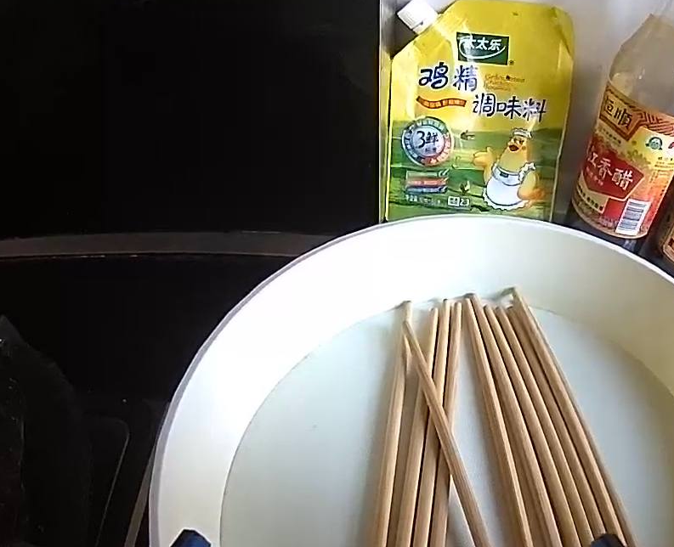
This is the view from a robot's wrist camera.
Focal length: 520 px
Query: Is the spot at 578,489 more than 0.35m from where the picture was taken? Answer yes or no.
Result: No.
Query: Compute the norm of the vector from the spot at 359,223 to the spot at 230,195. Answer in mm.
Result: 92mm.
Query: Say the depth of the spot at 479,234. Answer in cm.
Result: 27.6cm.
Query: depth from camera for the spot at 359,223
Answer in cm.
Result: 36.2cm.
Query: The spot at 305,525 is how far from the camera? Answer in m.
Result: 0.215m.
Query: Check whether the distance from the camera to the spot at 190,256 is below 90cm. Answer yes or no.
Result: Yes.
